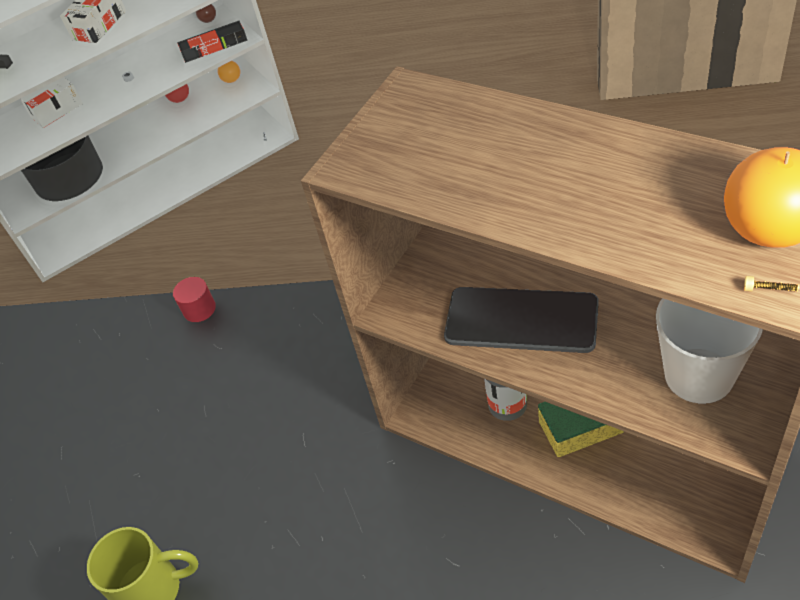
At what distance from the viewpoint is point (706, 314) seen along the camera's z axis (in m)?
0.873

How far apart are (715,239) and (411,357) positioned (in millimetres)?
517

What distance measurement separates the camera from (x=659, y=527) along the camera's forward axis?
102.1 cm

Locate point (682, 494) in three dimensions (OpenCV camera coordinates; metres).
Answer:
(0.322, 0.222, 1.041)

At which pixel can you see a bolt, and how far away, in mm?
[767,285], 675 mm

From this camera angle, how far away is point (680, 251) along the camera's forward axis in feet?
2.352

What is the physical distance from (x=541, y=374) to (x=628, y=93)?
1914mm

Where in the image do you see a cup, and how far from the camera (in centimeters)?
(702, 341), 89.7 centimeters

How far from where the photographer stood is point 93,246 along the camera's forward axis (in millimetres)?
2581

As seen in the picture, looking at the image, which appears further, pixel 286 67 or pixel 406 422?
pixel 286 67

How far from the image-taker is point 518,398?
1107 millimetres

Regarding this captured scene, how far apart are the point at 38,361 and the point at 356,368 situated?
478 millimetres

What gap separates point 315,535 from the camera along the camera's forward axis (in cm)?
108.8

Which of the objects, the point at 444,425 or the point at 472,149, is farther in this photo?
the point at 444,425

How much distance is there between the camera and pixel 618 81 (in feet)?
8.541

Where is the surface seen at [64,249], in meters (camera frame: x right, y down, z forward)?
(-0.953, -0.143, 2.591)

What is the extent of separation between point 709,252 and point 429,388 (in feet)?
1.765

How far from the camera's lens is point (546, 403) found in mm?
1098

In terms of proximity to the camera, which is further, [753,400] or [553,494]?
[553,494]
